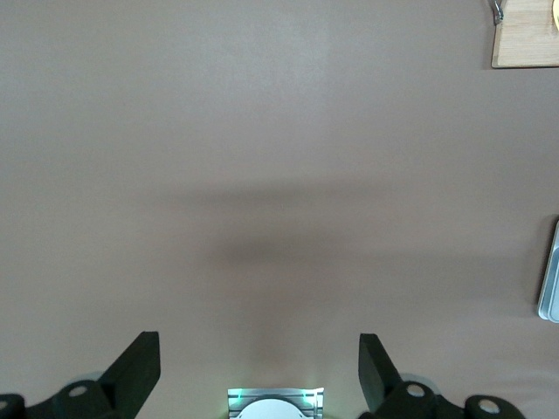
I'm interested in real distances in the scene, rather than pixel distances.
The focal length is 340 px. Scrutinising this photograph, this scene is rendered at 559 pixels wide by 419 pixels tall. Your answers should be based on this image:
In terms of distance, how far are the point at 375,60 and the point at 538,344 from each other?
2.049 ft

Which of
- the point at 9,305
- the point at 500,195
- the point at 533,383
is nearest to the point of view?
the point at 500,195

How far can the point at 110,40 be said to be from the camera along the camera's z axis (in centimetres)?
49.8

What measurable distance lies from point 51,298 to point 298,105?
56.6 centimetres

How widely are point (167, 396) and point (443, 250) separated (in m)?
0.615

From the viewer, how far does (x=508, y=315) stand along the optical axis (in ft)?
2.092

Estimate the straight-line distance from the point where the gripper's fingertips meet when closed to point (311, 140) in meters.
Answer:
0.422

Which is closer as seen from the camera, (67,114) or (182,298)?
(67,114)

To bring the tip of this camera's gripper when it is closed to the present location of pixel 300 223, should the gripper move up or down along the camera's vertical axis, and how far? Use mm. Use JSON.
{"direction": "up", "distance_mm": 45}

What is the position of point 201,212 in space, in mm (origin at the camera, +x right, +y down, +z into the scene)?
(-138, -1, 576)

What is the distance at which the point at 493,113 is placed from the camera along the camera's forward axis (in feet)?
1.745

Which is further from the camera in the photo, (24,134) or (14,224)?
(14,224)

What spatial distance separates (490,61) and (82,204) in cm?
69.3

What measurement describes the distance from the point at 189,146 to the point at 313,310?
36.6 cm

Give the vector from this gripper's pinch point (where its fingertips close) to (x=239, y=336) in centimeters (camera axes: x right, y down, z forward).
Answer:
(-7.1, 17.4, 48.3)

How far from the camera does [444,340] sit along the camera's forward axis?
0.652m

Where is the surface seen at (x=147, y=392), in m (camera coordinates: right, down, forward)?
(-0.056, 0.074, 0.138)

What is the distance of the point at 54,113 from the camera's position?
52.8 cm

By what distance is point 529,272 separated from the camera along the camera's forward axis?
612 millimetres

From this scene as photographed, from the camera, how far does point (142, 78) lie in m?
0.514

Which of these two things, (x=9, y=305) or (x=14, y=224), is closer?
(x=14, y=224)

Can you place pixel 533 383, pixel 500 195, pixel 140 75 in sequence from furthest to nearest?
pixel 533 383, pixel 500 195, pixel 140 75

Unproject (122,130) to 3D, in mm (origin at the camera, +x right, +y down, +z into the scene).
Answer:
(-254, -132, 536)

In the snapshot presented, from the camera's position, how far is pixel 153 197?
1.863ft

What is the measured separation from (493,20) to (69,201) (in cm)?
72.5

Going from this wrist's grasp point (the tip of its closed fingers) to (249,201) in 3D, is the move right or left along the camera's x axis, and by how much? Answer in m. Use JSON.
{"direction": "left", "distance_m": 0.045}

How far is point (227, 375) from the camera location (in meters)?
0.675
